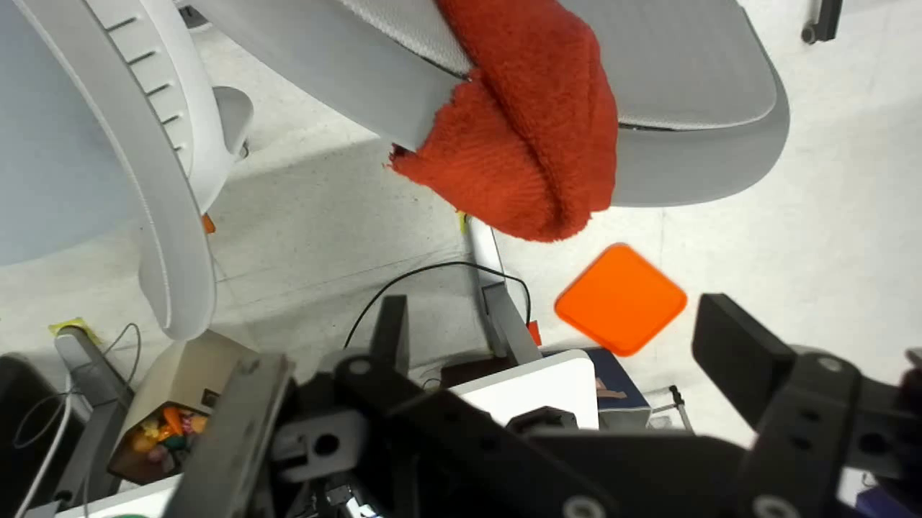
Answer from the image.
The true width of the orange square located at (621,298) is 30 cm.
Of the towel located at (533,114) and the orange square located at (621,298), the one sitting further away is the orange square.
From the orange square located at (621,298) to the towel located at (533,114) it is 146 cm.
